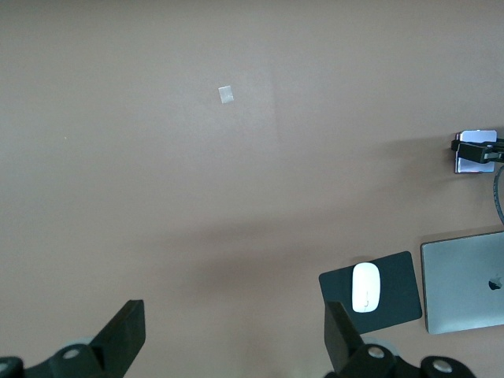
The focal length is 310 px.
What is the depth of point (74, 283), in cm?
63.9
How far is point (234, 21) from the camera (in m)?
0.578
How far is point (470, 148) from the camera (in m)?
0.565
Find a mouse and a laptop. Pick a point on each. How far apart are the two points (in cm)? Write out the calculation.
Mouse: pixel (366, 273), depth ~ 64.5 cm
Laptop: pixel (462, 269), depth ~ 65.9 cm
Difference across the image ~ 21.6 cm
Depth difference = 65.9 - 64.5 = 1.4 cm
Straight-line distance = sqrt(difference across the image**2 + depth difference**2) = sqrt(21.6**2 + 1.4**2) = 21.6 cm
